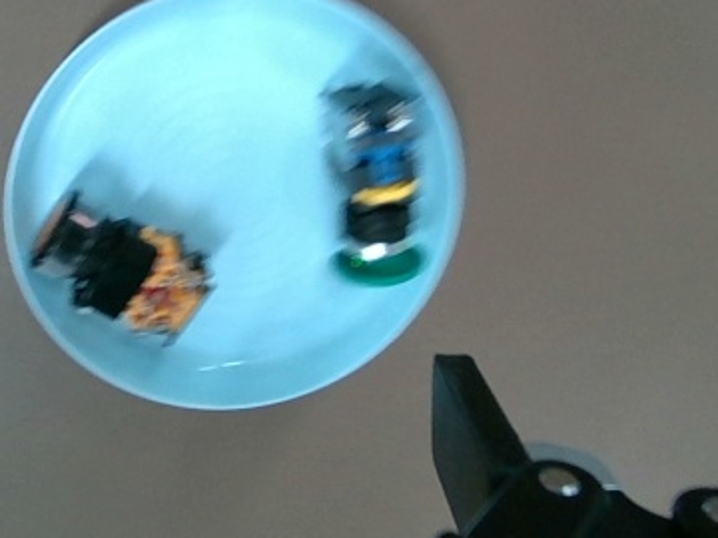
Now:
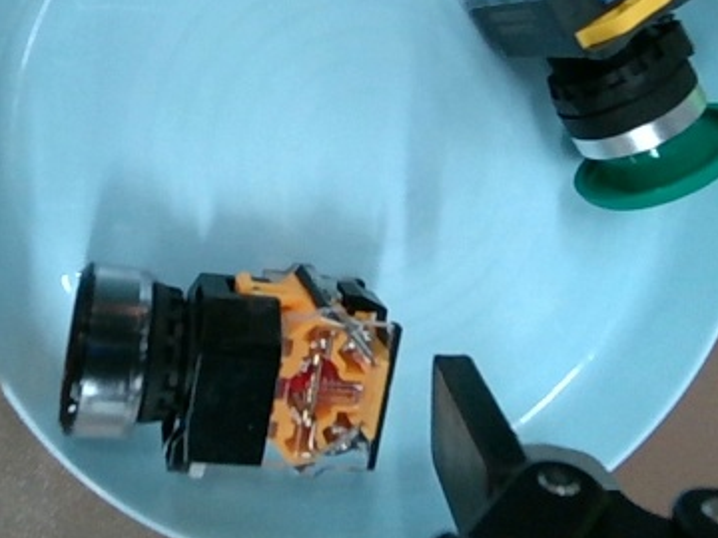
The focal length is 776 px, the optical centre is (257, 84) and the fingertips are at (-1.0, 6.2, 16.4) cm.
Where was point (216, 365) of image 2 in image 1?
[117, 267]
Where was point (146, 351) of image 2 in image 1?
[88, 247]
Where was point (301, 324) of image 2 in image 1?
[164, 265]
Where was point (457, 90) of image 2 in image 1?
[299, 182]
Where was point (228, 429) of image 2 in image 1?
[107, 298]
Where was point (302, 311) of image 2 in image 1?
[168, 258]
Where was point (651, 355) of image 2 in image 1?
[331, 355]
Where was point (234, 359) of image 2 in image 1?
[127, 268]
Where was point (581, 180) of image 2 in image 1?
[336, 257]
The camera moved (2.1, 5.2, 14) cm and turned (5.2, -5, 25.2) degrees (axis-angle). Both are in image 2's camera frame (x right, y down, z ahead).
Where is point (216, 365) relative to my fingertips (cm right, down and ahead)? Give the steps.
Same point in image 1: (117, 267)
Lens distortion: small
Corrected for the turn = (117, 267) rotated by (-5.2, 5, -25.2) degrees = (289, 368)
Parallax in x = 289 - 216 = 73 px
Pixels from centre = 289 - 257 = 32 px
Depth = (focal length × move right - pixels from centre × move ahead) / parallax = (776 × 2.1 - 32 × 14) / 73 = (1629.6 - 448) / 73 = 1181.6 / 73 = 16.2 cm
Right of the camera = (x - centre x) × depth / focal length = (216 - 257) × 16.2 / 776 = -0.9 cm
Down from the camera = (y - centre y) × depth / focal length = (365 - 84) × 16.2 / 776 = 5.9 cm
Offset = (right, down, depth) - fingertips = (-0.9, 5.9, 16.2) - (-1.0, 6.2, 16.4) = (0.1, -0.3, -0.2) cm
Between the fingers? yes
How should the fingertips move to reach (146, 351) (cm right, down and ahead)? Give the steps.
Same point in image 1: (88, 247)
Lens distortion: small
Corrected for the turn = (88, 247) rotated by (-5.2, 5, -25.2) degrees = (254, 361)
Parallax in x = 254 - 146 = 108 px
Pixels from centre = 254 - 257 = -3 px
Depth = (focal length × move right - pixels from centre × move ahead) / parallax = (776 × 2.1 - (-3) × 14) / 108 = (1629.6 - (-42)) / 108 = 1671.6 / 108 = 15.5 cm
Right of the camera = (x - centre x) × depth / focal length = (146 - 257) × 15.5 / 776 = -2.2 cm
Down from the camera = (y - centre y) × depth / focal length = (351 - 84) × 15.5 / 776 = 5.3 cm
Offset = (right, down, depth) - fingertips = (-2.2, 5.3, 15.5) - (-1.0, 6.2, 16.4) = (-1.2, -0.9, -0.9) cm
Between the fingers? yes
